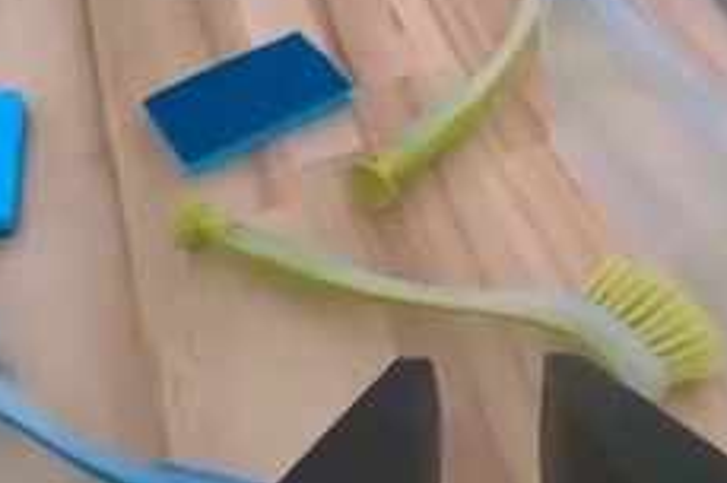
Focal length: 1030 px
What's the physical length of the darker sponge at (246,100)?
The maximum extent of the darker sponge at (246,100) is roughly 10.6 centimetres.
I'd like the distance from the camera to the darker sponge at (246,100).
The distance between the lens and the darker sponge at (246,100) is 58.7 centimetres.
